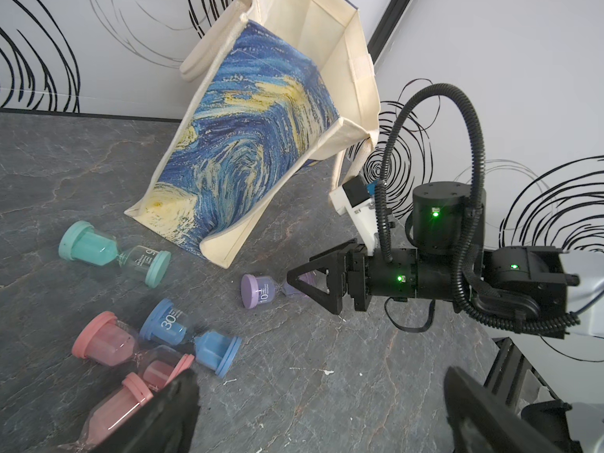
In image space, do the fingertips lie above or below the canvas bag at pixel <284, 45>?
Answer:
Below
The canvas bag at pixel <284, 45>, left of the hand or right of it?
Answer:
Left
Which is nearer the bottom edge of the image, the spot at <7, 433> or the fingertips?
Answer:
The spot at <7, 433>
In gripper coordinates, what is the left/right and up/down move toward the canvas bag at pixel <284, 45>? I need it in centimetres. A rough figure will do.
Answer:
3 cm left / 12 cm up
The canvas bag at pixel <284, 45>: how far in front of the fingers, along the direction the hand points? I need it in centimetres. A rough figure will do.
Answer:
20 cm
